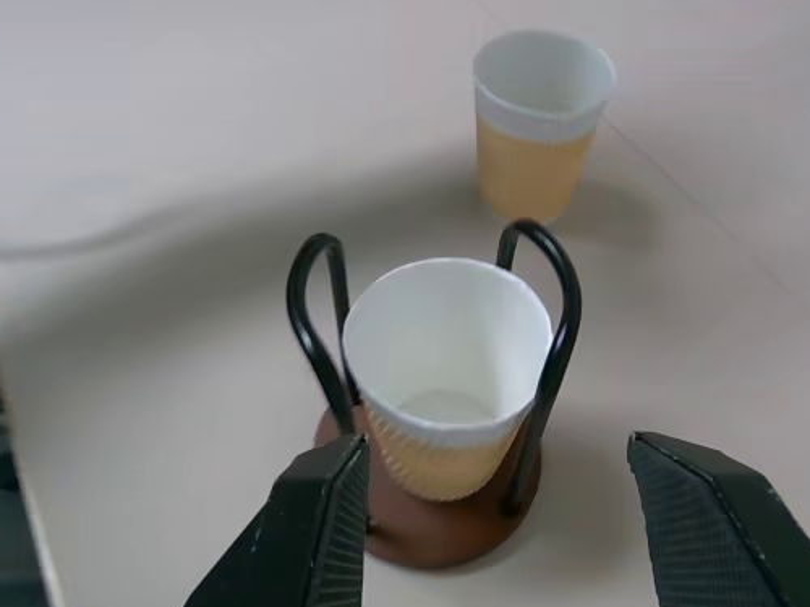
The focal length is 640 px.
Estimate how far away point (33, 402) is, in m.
0.315
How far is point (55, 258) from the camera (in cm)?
36.2
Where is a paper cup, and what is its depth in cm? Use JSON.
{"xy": [543, 81], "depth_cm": 34.7}
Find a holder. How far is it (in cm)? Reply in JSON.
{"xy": [413, 531], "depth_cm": 27.7}
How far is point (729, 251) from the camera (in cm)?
37.5
